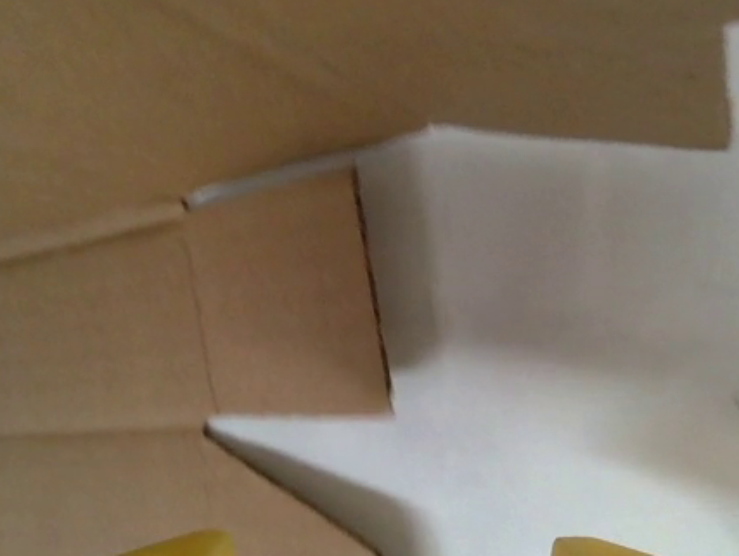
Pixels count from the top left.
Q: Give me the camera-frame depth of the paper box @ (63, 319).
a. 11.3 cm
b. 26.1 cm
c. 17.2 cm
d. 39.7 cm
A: c
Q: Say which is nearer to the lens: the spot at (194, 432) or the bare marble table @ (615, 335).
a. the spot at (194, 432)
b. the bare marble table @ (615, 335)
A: b
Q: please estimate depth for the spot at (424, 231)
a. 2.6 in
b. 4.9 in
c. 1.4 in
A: b
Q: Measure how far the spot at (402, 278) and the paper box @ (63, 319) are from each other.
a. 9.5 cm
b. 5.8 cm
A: a
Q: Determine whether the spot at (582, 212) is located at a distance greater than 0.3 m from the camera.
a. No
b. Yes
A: a
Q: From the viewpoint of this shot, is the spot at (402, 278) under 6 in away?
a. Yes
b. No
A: a
